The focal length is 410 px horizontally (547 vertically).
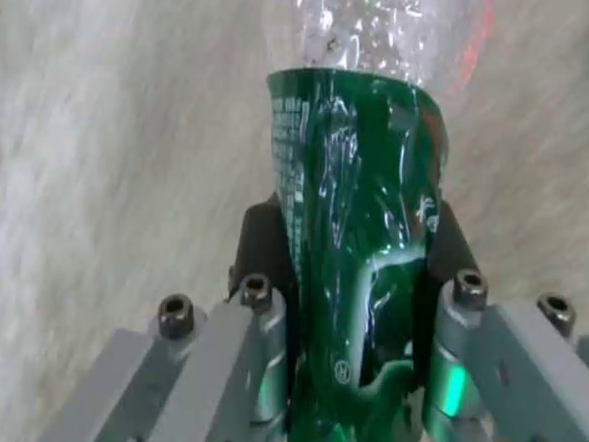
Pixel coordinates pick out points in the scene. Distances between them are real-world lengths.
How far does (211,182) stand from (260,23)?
55 mm

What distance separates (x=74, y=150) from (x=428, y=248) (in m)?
0.15

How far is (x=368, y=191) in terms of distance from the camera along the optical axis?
0.09 m

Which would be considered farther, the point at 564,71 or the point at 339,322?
the point at 564,71

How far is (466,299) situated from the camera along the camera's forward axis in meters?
0.09

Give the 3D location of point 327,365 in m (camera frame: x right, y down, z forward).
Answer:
(0.008, 0.026, 0.097)

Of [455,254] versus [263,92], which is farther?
[263,92]

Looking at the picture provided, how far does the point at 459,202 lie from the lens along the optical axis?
0.17m

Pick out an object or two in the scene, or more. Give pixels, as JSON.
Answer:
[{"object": "clear plastic bottle", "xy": [365, 179]}]

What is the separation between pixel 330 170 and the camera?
0.312 ft

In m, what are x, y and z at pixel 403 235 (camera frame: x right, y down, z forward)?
(0.026, 0.003, 0.095)

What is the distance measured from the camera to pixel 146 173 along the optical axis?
17.5cm

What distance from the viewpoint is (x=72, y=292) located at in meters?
0.18

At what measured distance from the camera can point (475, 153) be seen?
16.7 centimetres

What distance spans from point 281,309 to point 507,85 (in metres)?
0.13

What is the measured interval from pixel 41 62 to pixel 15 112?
0.02 m

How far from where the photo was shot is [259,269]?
0.10m

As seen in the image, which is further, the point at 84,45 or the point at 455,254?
the point at 84,45
